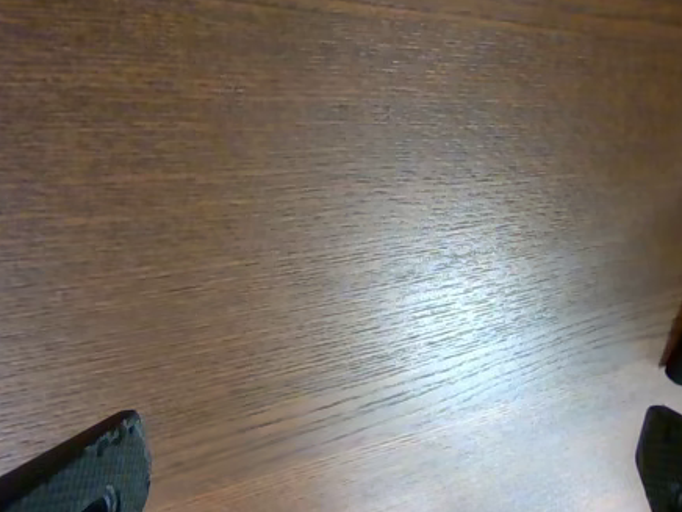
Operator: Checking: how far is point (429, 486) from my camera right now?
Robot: 10.4 inches.
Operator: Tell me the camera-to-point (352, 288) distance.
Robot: 7.3 inches.
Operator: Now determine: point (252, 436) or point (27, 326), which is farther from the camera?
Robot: Point (252, 436).
